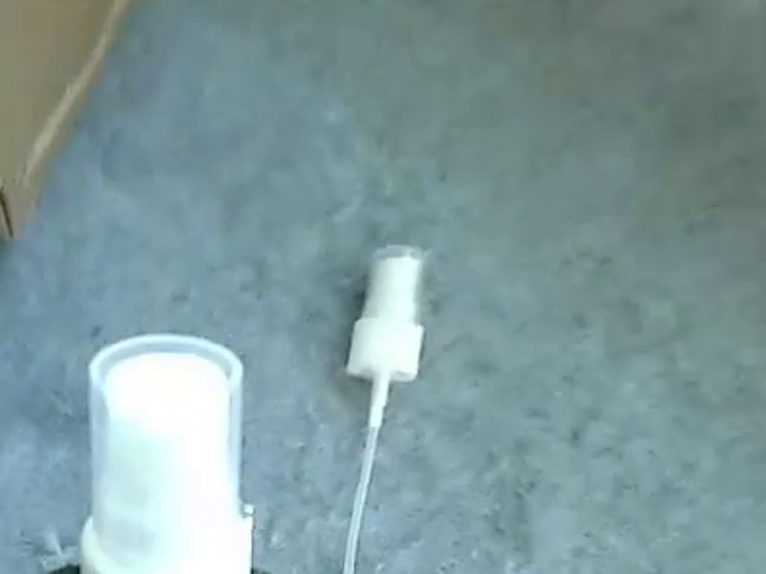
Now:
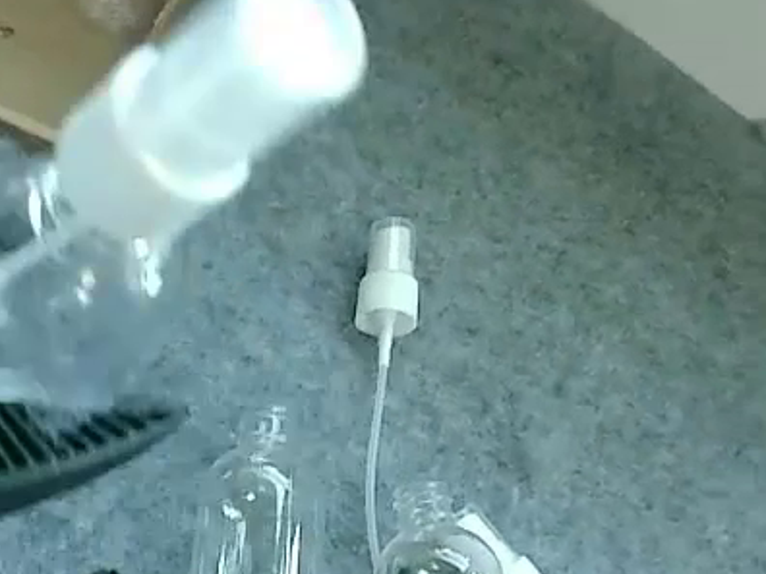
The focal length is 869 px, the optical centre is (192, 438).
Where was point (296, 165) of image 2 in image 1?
[293, 158]
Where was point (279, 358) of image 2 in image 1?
[259, 408]
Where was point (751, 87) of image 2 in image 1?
out of view
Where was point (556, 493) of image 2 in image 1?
[555, 561]
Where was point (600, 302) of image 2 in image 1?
[640, 324]
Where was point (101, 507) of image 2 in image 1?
out of view
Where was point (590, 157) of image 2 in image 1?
[652, 131]
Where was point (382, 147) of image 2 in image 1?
[396, 130]
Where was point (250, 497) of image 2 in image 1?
out of view
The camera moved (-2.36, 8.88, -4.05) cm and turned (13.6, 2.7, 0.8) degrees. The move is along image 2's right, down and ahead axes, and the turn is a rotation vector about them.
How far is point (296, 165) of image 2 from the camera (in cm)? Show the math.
Match in image 1: (293, 158)
Lens distortion: small
With the camera's turn undone = (293, 158) rotated by (-13.6, -2.7, -0.8) degrees = (246, 373)
Parallax in y = 373 - 165 = 208 px
Pixels from centre = 373 - 438 = -65 px
Depth = (focal length × move down - pixels from centre × move ahead) / parallax = (869 × 8.88 - (-65) × (-4.05)) / 208 = (7716.72 - 263.25) / 208 = 7453.47 / 208 = 35.8 cm
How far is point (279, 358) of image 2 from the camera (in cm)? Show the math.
Match in image 1: (259, 408)
Lens distortion: small
With the camera's turn undone = (259, 408) rotated by (-13.6, -2.7, -0.8) degrees = (220, 616)
Parallax in y = 616 - 358 = 258 px
Pixels from centre = 616 - 438 = 178 px
Depth = (focal length × move down - pixels from centre × move ahead) / parallax = (869 × 8.88 - 178 × (-4.05)) / 258 = (7716.72 - (-720.9)) / 258 = 8437.62 / 258 = 32.7 cm
